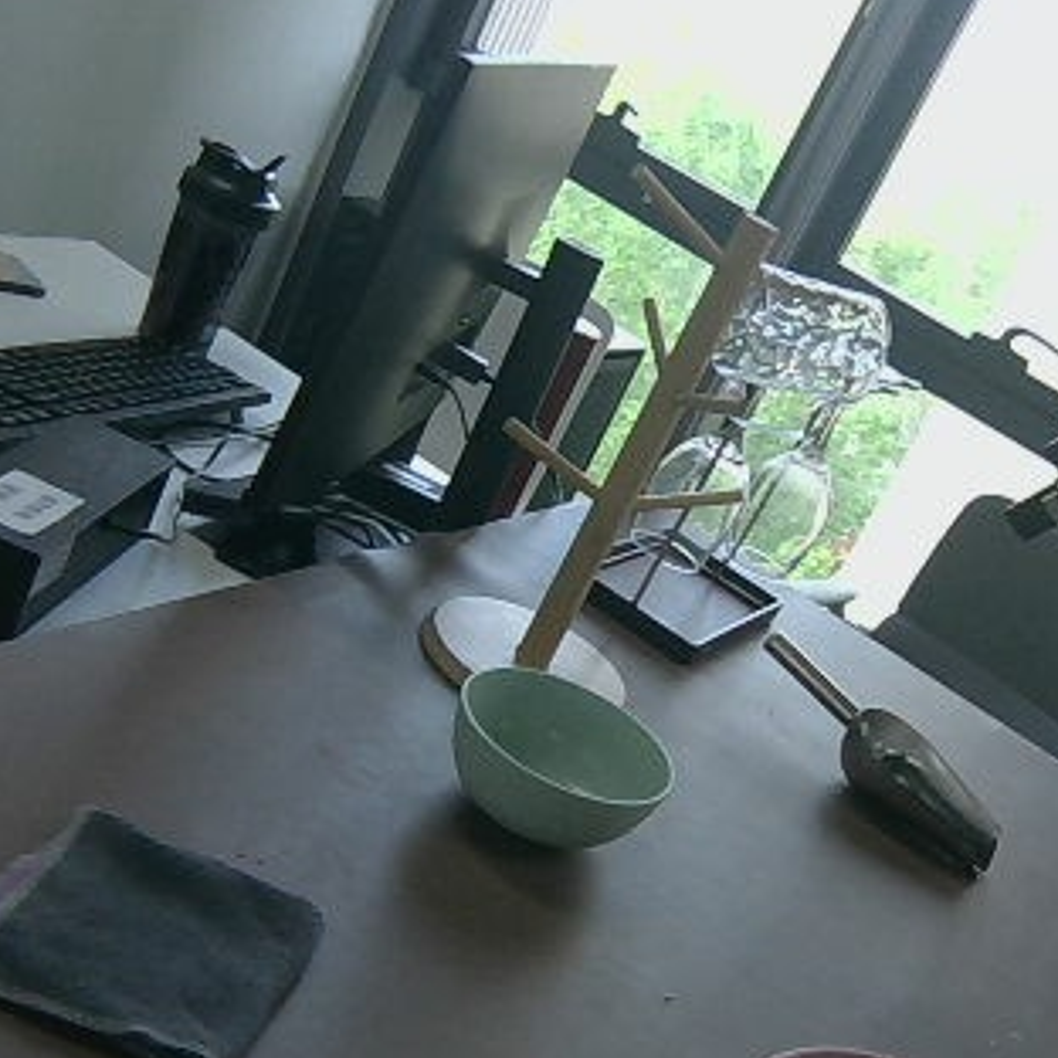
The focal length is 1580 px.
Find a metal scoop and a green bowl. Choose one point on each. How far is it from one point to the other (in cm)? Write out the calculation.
Metal scoop: at (893, 761), depth: about 116.0 cm
Green bowl: at (561, 795), depth: about 84.0 cm
Offset in the image plane: about 20.7 cm
Depth offset = 116.0 - 84.0 = 32.0 cm
Total distance = sqrt(offset in the image plane^2 + depth offset^2) = sqrt(20.7^2 + 32.0^2) = 38.1 cm
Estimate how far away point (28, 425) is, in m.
1.21
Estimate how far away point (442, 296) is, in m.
1.14
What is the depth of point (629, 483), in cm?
101.5
